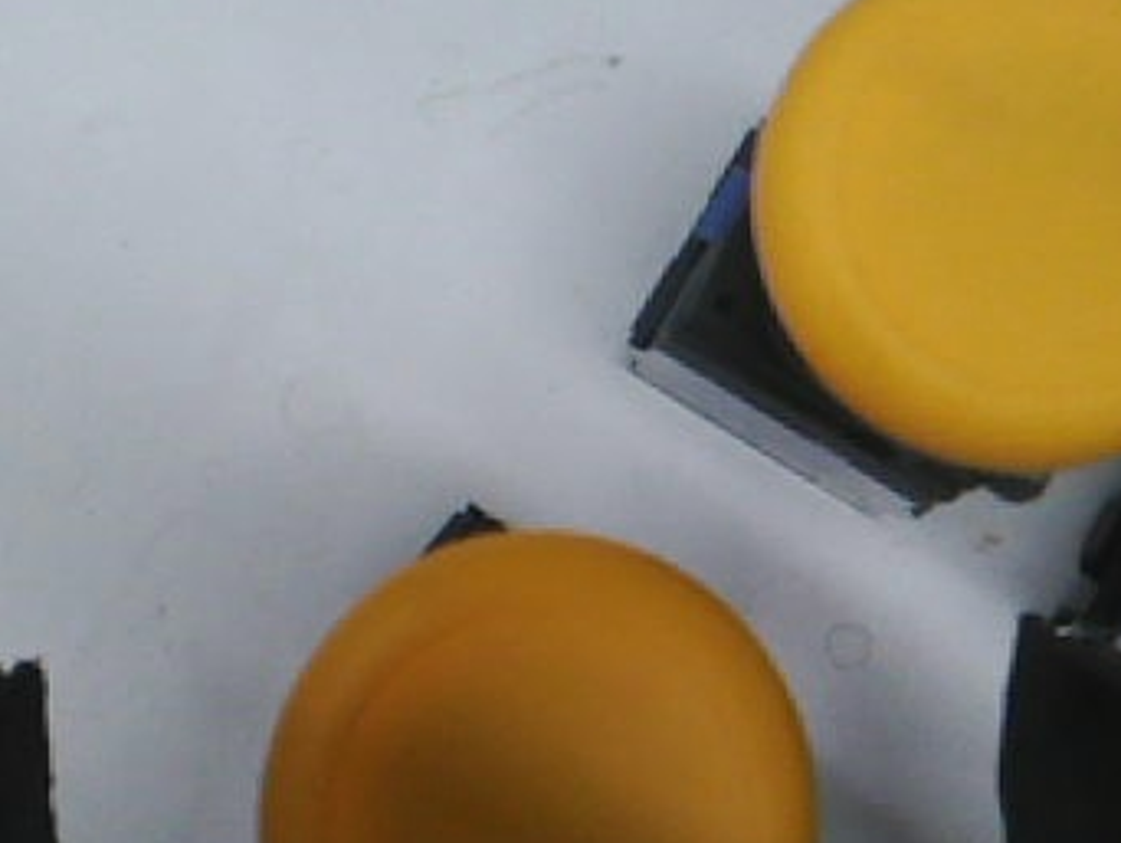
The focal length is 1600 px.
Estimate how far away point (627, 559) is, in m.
0.11
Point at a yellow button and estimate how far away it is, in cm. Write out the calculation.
Pixel: (539, 818)
Endpoints: (260, 821), (817, 821)
Span in pixels = 817 - 260 = 557 px
Real span: about 3.8 cm
Distance = focal length * real span / span in pixels = 1600 * 3.8 / 557 = 10.9 cm
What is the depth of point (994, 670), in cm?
18.7
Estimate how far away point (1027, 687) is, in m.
0.12
